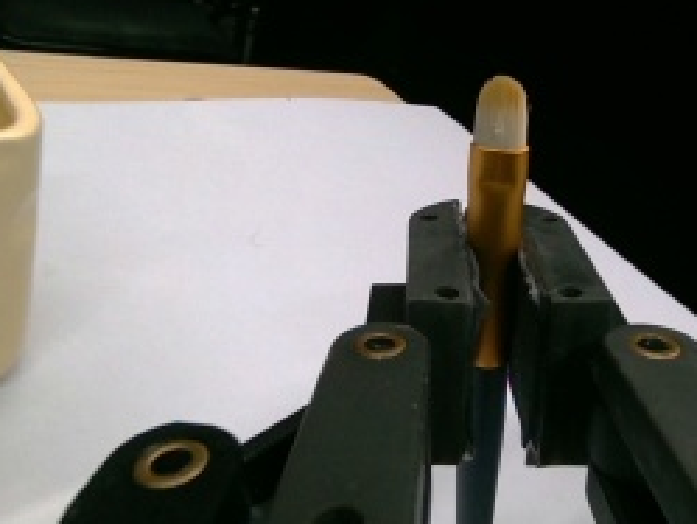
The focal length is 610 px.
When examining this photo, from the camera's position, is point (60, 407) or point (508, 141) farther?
point (60, 407)

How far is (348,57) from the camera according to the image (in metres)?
1.505

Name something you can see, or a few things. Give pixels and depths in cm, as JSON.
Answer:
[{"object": "brush", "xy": [496, 219], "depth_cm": 9.6}]

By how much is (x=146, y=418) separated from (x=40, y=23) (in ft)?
2.947

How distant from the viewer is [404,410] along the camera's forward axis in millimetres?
64

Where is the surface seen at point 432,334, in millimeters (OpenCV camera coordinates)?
(12, 10, 81)

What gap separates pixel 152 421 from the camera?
25.3 centimetres

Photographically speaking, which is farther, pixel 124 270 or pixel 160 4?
pixel 160 4

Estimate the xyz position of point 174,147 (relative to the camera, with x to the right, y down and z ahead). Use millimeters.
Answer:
(-108, -74, 409)

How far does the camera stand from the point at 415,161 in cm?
51.5

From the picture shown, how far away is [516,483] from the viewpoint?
28.3 centimetres

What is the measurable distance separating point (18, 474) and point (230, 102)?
1.061 ft

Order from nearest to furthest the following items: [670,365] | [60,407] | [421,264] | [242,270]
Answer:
1. [670,365]
2. [421,264]
3. [60,407]
4. [242,270]

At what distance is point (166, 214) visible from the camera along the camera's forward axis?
356 mm

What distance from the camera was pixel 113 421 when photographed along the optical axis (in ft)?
0.815

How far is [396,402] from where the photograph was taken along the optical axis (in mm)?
65

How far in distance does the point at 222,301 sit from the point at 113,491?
0.261 m

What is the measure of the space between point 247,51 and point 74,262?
4.086ft
